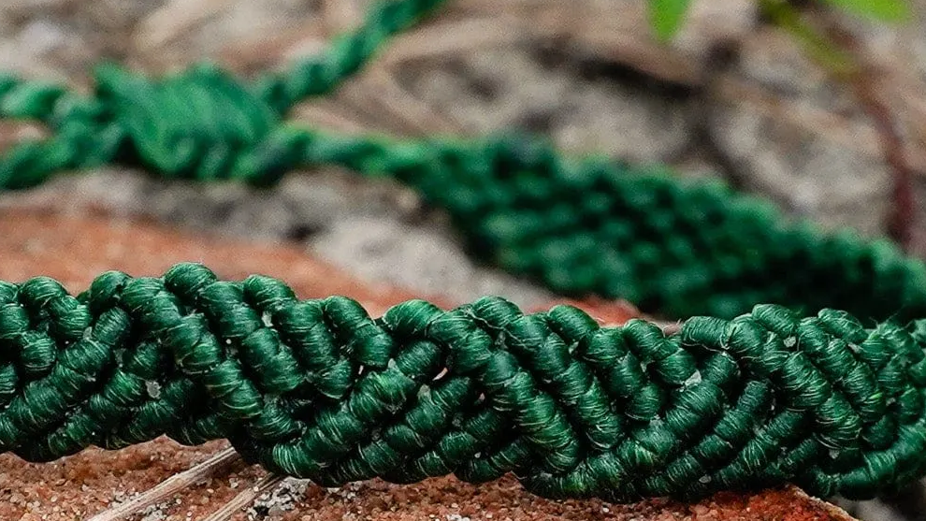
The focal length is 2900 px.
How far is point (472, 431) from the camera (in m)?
0.14
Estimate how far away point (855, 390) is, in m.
0.14
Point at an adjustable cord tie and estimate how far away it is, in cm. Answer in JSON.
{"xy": [187, 120], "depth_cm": 17.3}
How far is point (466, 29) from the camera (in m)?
0.21
